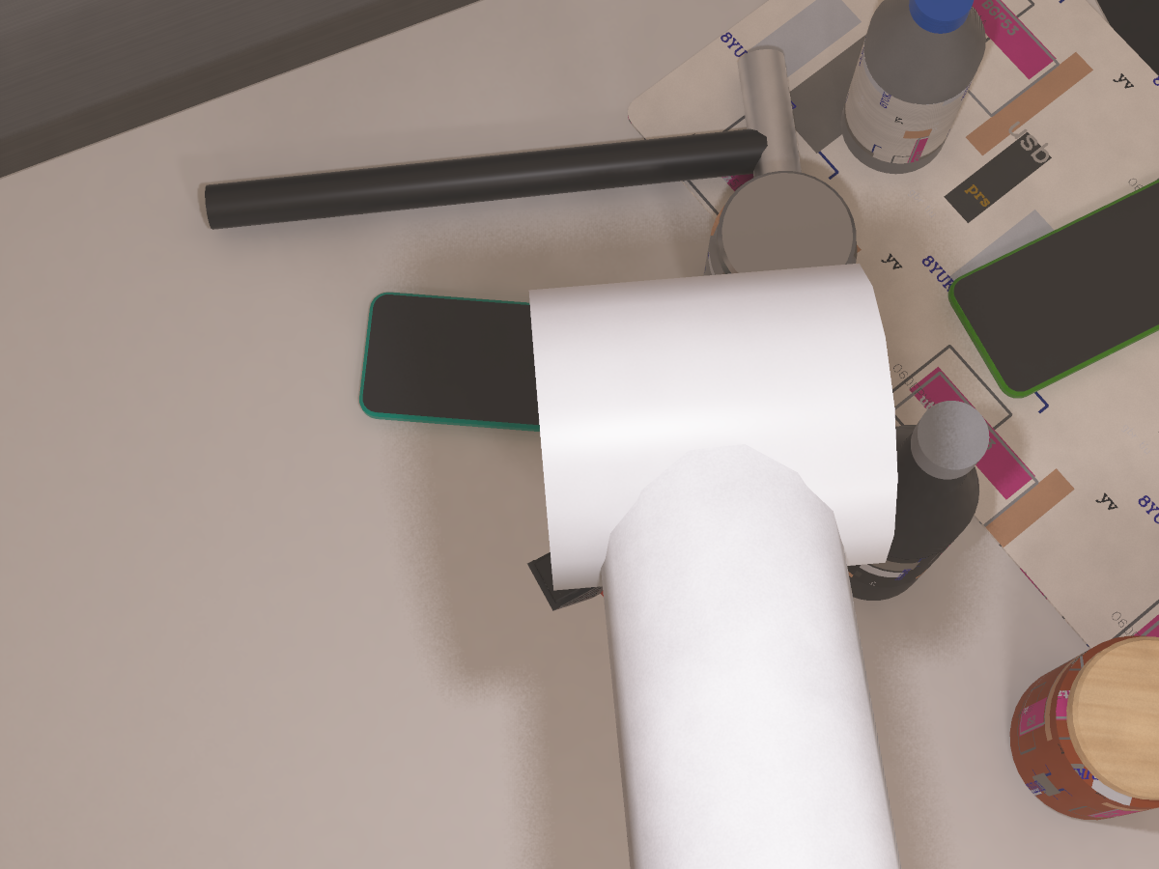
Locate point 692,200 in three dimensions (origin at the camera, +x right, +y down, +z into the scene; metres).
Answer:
(0.064, -0.133, 1.047)

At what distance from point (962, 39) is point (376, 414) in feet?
1.199

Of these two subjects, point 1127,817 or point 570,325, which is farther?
point 1127,817

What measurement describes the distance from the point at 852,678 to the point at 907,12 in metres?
0.500

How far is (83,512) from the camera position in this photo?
3.286 ft

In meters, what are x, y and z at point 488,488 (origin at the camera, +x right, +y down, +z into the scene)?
(-0.050, 0.029, 1.004)

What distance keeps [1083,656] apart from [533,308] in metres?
0.420

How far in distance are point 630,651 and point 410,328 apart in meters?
0.514

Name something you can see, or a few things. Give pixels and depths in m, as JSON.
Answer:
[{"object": "hammer", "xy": [533, 168], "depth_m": 1.022}]

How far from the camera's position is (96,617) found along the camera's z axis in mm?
986

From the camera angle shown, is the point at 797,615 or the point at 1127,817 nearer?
the point at 797,615

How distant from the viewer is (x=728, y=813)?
487 millimetres

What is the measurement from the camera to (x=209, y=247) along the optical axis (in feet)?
3.414

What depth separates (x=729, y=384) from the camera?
1.798 feet

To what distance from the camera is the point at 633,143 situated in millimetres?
1029

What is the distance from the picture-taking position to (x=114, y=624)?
0.985 metres

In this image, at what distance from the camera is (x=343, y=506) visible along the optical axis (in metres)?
1.002

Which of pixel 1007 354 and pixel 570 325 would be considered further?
pixel 1007 354
